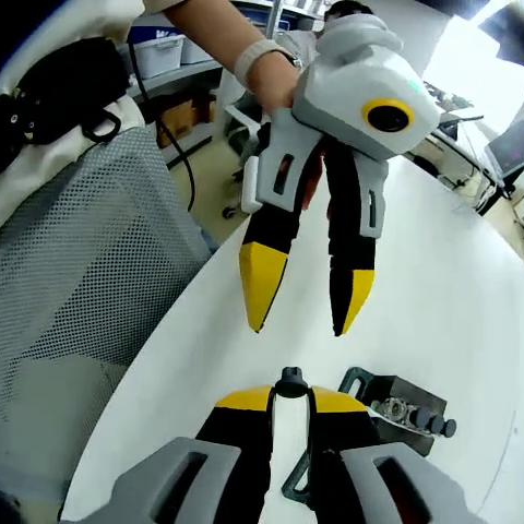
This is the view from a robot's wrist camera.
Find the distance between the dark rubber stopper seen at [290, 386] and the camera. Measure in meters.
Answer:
around 0.116 meters
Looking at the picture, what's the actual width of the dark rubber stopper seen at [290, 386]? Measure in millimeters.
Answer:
around 16 millimeters
